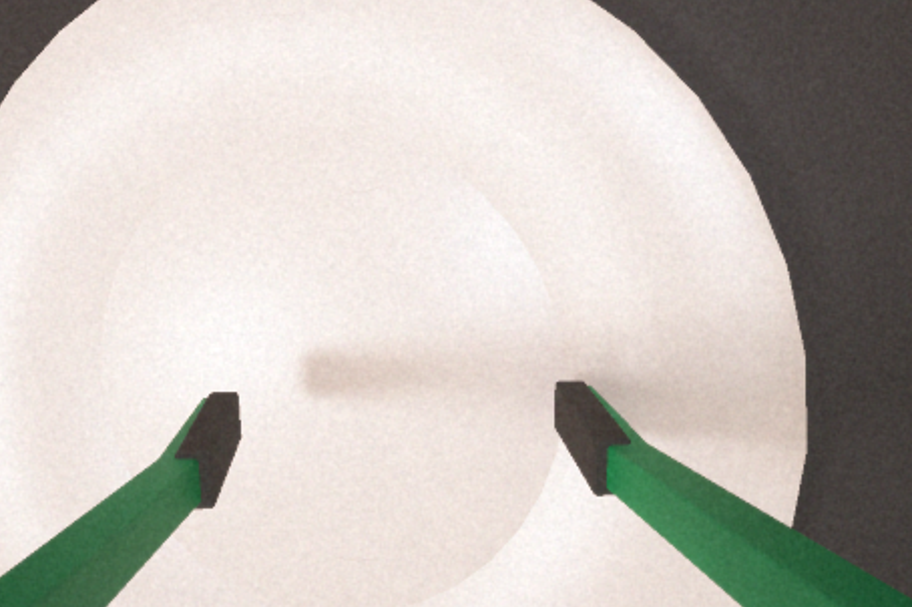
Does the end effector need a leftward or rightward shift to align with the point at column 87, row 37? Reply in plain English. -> The point at column 87, row 37 is positioned to the gripper's left.
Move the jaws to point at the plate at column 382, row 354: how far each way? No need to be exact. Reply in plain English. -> In the plane at right angles to the fingers, the tool must move to align with the plate by 3 millimetres to the left and 7 millimetres up.
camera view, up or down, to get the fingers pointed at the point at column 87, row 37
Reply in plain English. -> In the camera picture, the jaws need to travel toward the point at column 87, row 37 by going up.
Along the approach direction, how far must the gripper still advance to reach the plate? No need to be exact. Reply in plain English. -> Looking down the gripper's axis, the fingertips are behind the plate by 18 millimetres.
